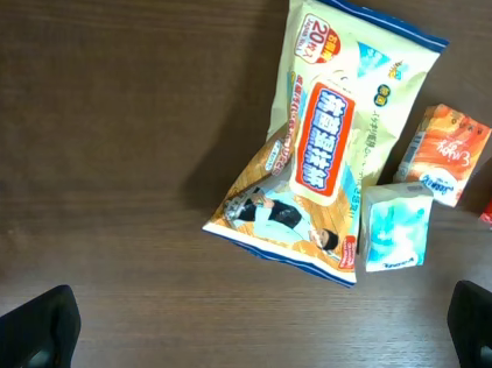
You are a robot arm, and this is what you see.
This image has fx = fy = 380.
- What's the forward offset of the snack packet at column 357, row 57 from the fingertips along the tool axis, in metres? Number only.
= 0.242
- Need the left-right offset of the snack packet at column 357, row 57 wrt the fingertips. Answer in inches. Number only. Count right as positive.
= 2.9
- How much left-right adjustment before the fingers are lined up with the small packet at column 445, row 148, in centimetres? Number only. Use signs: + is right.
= 15.1
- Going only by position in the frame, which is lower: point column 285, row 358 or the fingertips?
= point column 285, row 358
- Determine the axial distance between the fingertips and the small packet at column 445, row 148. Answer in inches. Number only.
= 8.8
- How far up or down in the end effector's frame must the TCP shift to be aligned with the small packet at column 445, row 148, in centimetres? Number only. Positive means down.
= 5.1
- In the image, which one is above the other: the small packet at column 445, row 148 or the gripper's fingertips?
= the small packet at column 445, row 148
